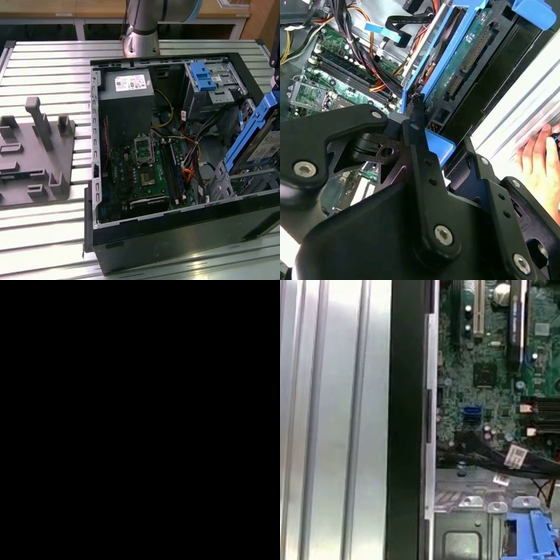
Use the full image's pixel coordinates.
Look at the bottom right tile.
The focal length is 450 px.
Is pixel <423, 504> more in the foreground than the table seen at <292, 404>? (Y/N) Y
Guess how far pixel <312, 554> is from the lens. Estimated at 44.3 centimeters.
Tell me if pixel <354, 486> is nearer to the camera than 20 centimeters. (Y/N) N
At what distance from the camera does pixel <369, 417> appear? 44.4 centimeters.
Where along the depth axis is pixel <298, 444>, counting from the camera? Roughly 45.3 centimeters.
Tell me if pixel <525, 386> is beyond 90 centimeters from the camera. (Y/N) N
